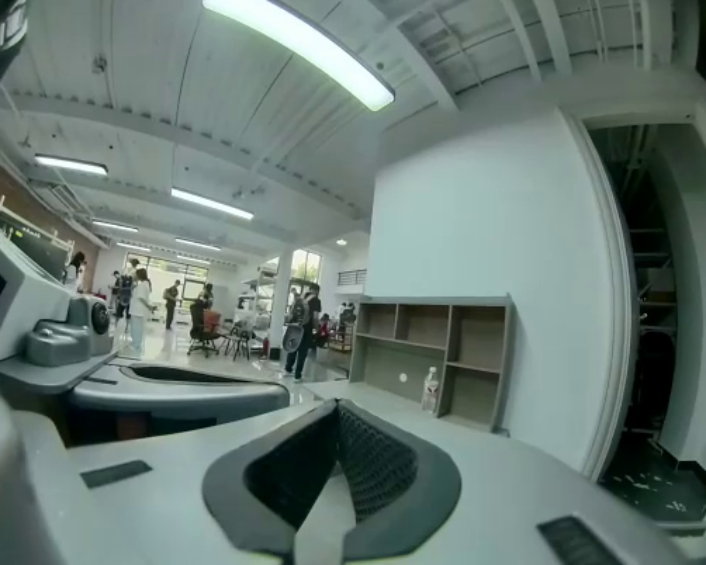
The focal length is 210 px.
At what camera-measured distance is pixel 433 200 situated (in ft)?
4.091

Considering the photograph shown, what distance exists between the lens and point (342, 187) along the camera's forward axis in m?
2.755

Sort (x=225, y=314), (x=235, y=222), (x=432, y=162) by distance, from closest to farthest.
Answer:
(x=432, y=162), (x=235, y=222), (x=225, y=314)

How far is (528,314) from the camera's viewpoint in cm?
77.0

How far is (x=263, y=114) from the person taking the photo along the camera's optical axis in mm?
1597

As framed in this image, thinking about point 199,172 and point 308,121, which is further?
point 199,172

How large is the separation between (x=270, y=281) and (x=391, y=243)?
13.031ft

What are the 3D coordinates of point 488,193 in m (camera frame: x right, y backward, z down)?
(0.722, -0.998, -0.483)

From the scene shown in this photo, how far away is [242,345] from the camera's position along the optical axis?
13.787ft

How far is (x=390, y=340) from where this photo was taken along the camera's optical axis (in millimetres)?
1107

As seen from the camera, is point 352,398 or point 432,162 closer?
point 352,398

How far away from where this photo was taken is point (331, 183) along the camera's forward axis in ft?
8.795

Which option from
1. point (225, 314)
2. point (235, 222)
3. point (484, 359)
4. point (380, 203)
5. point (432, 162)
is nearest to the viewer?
point (484, 359)

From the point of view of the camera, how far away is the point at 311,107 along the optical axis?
5.076 feet

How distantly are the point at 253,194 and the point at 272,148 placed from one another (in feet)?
3.634

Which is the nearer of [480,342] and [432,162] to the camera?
[480,342]

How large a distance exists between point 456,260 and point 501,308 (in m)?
0.342

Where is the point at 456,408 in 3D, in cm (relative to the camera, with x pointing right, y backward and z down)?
(49.9, -85.8, 58.9)

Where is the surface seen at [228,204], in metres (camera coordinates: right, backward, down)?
(-1.677, -2.560, -1.090)

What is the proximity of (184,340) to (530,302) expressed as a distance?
556.0cm

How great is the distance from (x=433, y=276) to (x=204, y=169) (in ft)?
9.972

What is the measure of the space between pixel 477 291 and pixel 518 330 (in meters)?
0.264

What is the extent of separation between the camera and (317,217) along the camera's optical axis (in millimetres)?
3568
